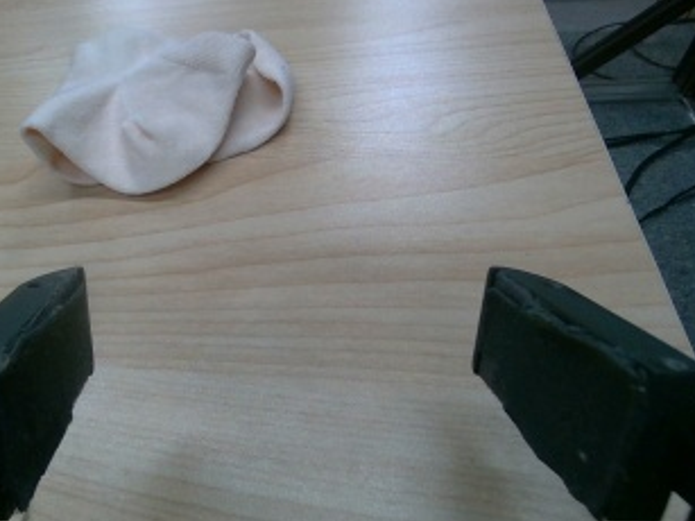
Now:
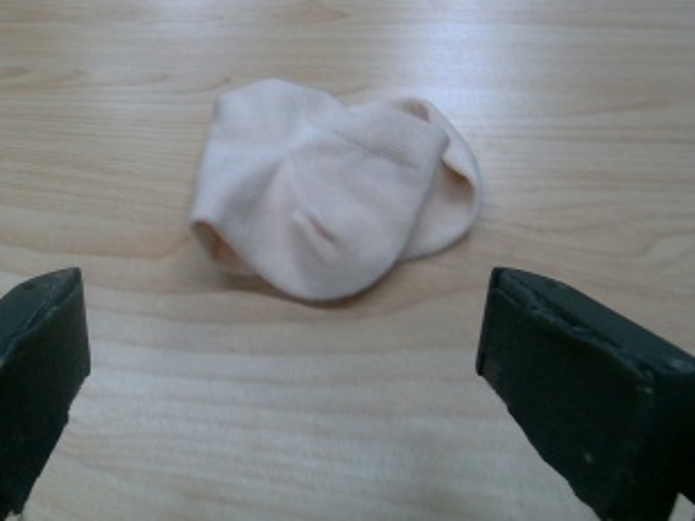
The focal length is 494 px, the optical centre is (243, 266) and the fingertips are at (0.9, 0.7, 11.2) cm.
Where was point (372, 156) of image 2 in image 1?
[193, 71]
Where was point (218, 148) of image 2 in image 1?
[67, 84]
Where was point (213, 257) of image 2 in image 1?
[54, 168]
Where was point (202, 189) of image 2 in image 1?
[39, 107]
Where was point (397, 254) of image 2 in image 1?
[214, 147]
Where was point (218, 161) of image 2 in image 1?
[62, 91]
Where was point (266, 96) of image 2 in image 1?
[111, 40]
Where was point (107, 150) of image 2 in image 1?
out of view
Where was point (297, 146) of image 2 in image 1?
[131, 72]
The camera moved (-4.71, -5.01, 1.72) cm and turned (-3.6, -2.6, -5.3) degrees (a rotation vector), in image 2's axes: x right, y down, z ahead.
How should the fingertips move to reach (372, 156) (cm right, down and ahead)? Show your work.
Same point in image 1: (193, 71)
Lens distortion: small
Corrected for the turn = (193, 71) rotated by (3.6, 2.6, 5.3) degrees = (235, 32)
Parallax in x = 235 − 372 = -137 px
Pixels from centre = 235 − 243 = -8 px
Depth = (focal length × move right − pixels from centre × move ahead) ÷ parallax = (494 × (-4.71) − (-8) × 1.72) ÷ (-137) = (-2326.74 − (-13.76)) ÷ (-137) = -2312.98 ÷ (-137) = 16.9 cm
Right of the camera = (x − centre x) × depth ÷ focal length = (372 − 243) × 16.9 ÷ 494 = 4.4 cm
Down from the camera = (y − centre y) × depth ÷ focal length = (156 − 266) × 16.9 ÷ 494 = -3.8 cm
Offset = (right, down, depth) − fingertips = (4.4, -3.8, 16.9) − (0.9, 0.7, 11.2) = (3.5, -4.5, 5.7) cm
Would the fingertips close on that exact spot? no
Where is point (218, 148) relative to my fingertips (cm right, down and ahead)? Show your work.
Same point in image 1: (67, 84)
Lens distortion: small
Corrected for the turn = (67, 84) rotated by (3.6, 2.6, 5.3) degrees = (107, 36)
Parallax in y = 36 − 148 = -112 px
Pixels from centre = 36 − 266 = -230 px
Depth = (focal length × move down − pixels from centre × move ahead) ÷ parallax = (494 × (-5.01) − (-230) × 1.72) ÷ (-112) = (-2474.94 − (-395.6)) ÷ (-112) = -2079.34 ÷ (-112) = 18.6 cm
Right of the camera = (x − centre x) × depth ÷ focal length = (218 − 243) × 18.6 ÷ 494 = -0.9 cm
Down from the camera = (y − centre y) × depth ÷ focal length = (148 − 266) × 18.6 ÷ 494 = -4.4 cm
Offset = (right, down, depth) − fingertips = (-0.9, -4.4, 18.6) − (0.9, 0.7, 11.2) = (-1.8, -5.1, 7.4) cm
Would the fingertips close on that exact spot? no
